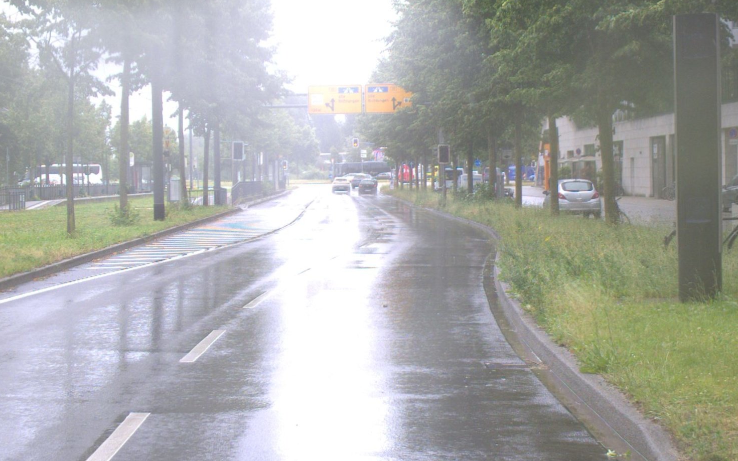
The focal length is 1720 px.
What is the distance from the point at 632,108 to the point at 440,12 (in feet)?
57.6

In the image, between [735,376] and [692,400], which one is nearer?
[692,400]

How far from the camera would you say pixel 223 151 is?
255ft

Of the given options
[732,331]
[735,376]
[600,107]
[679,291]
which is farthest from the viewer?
[600,107]

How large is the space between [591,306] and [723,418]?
7.11 m

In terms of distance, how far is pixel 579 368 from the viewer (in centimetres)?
1292

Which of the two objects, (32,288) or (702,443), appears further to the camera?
(32,288)

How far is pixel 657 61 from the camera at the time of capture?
36.6m

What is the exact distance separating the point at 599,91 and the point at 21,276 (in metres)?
20.1

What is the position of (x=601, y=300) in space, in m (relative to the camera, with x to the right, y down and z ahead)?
(2.29, 0.68, 16.96)

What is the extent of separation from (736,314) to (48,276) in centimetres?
1212

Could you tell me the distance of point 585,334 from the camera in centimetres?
1441

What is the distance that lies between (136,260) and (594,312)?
50.8ft

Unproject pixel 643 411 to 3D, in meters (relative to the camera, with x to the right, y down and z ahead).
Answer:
(1.63, 1.07, 10.24)

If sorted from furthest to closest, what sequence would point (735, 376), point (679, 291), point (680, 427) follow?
point (679, 291), point (735, 376), point (680, 427)

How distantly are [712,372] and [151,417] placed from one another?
369 centimetres

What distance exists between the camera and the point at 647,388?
10960mm

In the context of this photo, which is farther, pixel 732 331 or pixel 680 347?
pixel 732 331

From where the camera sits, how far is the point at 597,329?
14406 mm

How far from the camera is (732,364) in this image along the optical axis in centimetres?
1168

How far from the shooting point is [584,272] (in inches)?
762

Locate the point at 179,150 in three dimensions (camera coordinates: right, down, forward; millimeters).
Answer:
(-8201, -3431, 74559)

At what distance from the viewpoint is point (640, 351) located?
1283cm
